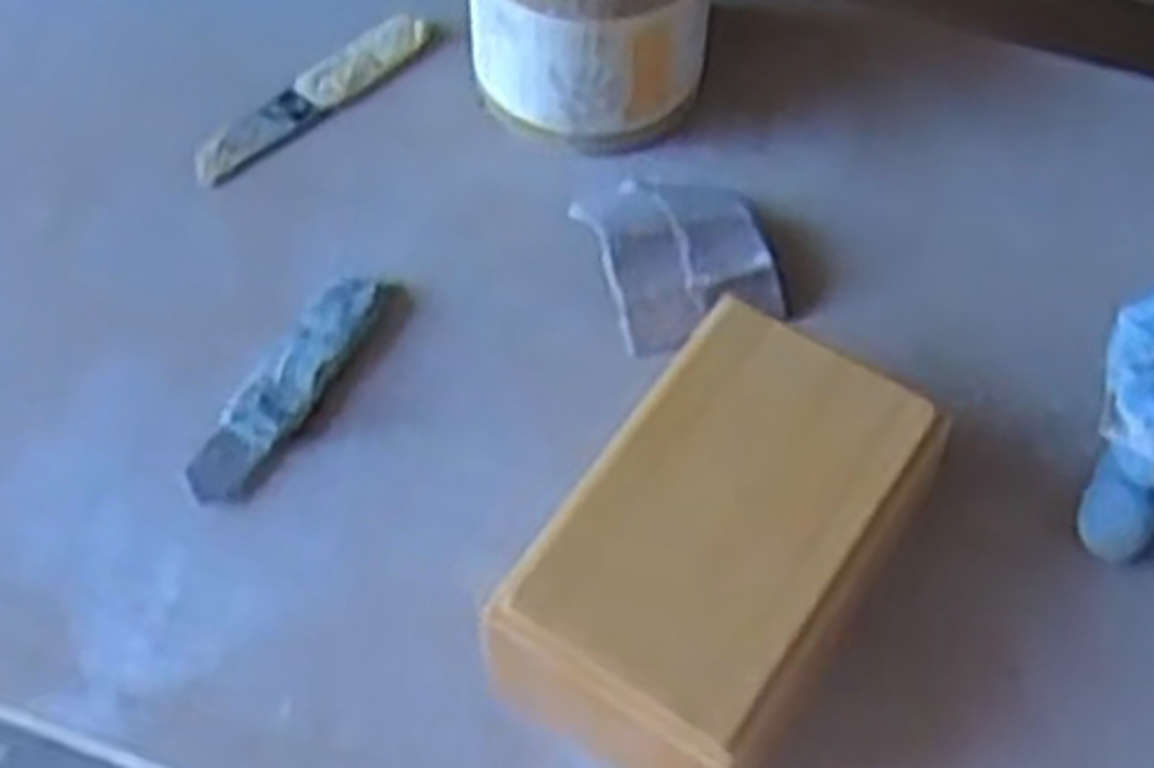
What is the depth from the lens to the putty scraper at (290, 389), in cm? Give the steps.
Opposite edges: (381, 280), (198, 500)
True span across the line of sight ≈ 9.0 cm
Span in pixels = √((381 − 198)² + (500 − 280)²) = 286 px
Focal length ≈ 1670 px
Distance = focal length × true span / span in pixels = 1670 × 9.0 / 286 = 52.6 cm
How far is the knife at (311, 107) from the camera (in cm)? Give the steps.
Opposite edges: (195, 172), (430, 20)
True span across the line of sight ≈ 10.2 cm
Span in pixels = √((430 − 195)² + (172 − 20)²) = 280 px
Distance = focal length × true span / span in pixels = 1670 × 10.2 / 280 = 60.8 cm
